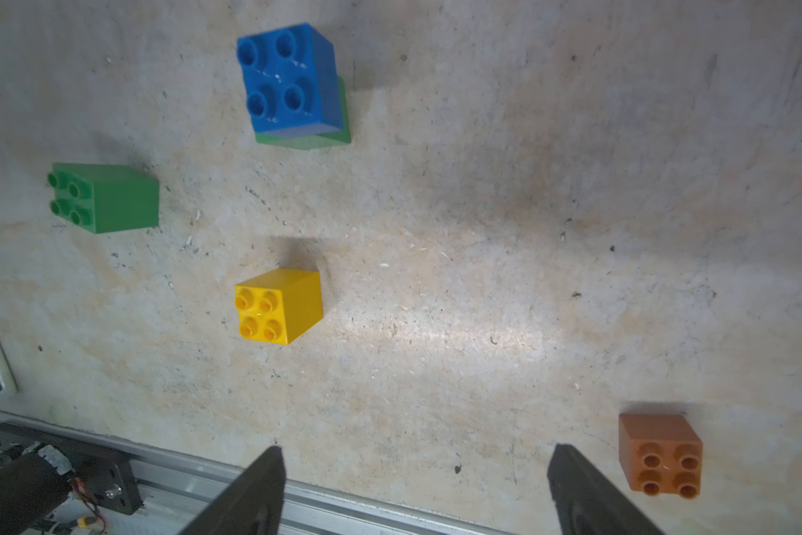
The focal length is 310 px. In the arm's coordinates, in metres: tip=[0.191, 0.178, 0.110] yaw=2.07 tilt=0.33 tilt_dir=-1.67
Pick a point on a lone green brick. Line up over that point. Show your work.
Lone green brick: pixel (113, 197)
Going straight down, the gripper lands at: (469, 316)
Offset right in the image ≈ -0.226 m
Offset up in the image ≈ 0.063 m
Image right, in the arm's axes = (cos(yaw), sin(yaw)) = (cos(2.07), sin(2.07)) = (-0.479, 0.878)
Image up, in the arm's axes = (-sin(yaw), cos(yaw)) = (-0.878, -0.479)
Move = offset right × image right + offset up × image up = -0.226 × (-0.479, 0.878) + 0.063 × (-0.878, -0.479) = (0.053, -0.229) m
Target = tip + move = (0.191, 0.178) + (0.053, -0.229) = (0.244, -0.051) m
Length of the move = √(0.053² + (-0.229)²) = 0.235 m
Already lined up (within 0.02 m)? 0.235 ≥ 0.02, so no
